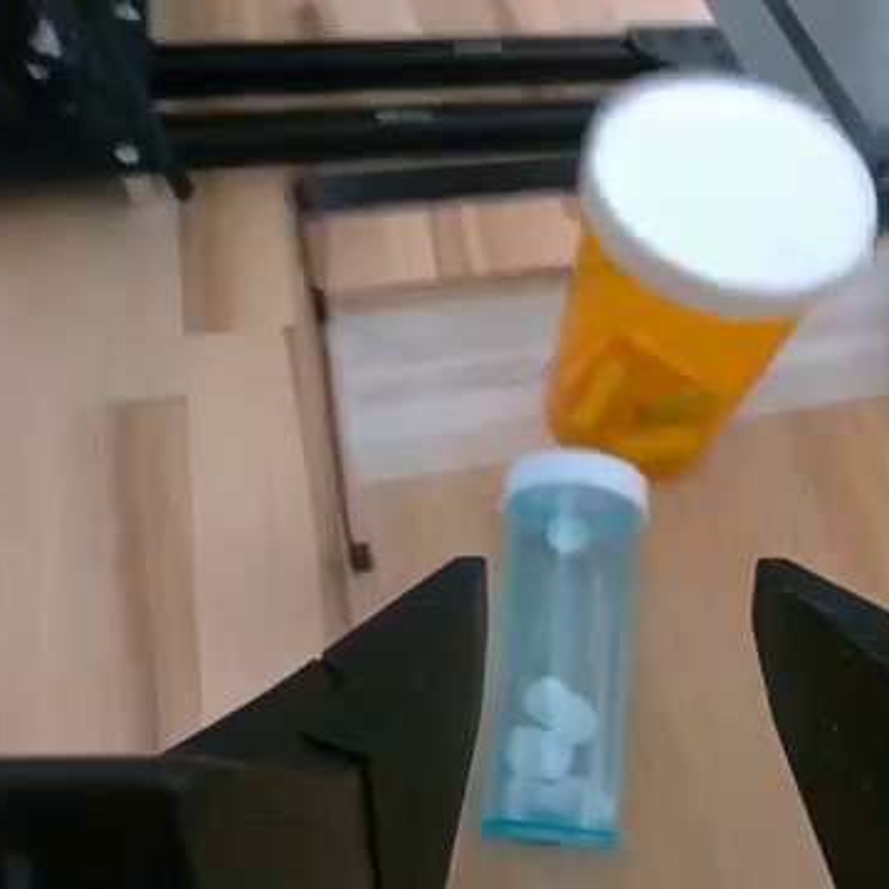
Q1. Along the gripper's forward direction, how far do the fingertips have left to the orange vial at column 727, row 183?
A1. 2.8 cm

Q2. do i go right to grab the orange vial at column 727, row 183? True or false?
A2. true

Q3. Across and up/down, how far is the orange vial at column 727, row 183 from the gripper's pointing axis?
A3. 1.4 cm right and 5.1 cm up

